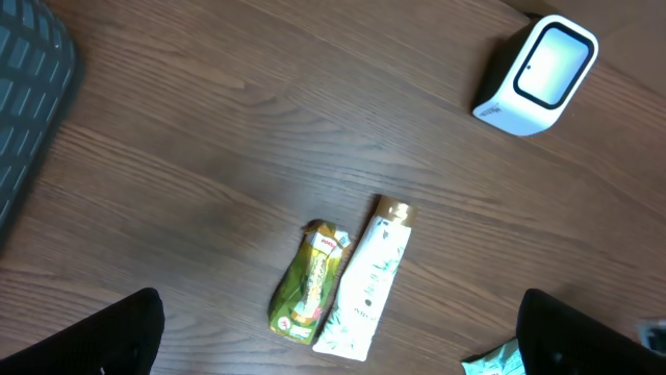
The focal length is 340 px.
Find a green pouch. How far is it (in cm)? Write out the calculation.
Pixel: (307, 283)
Edge pixels: (285, 337), (333, 223)
Size in pixels = √((333 − 285)² + (337 − 223)²) = 124 px
Real size ≈ 14.1 cm
Distance from the camera = focal length × real size ÷ size in pixels = 340 × 14.1 ÷ 124 = 38.7 cm
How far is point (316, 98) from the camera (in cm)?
41.9
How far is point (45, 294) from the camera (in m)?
0.371
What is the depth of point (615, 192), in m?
0.508
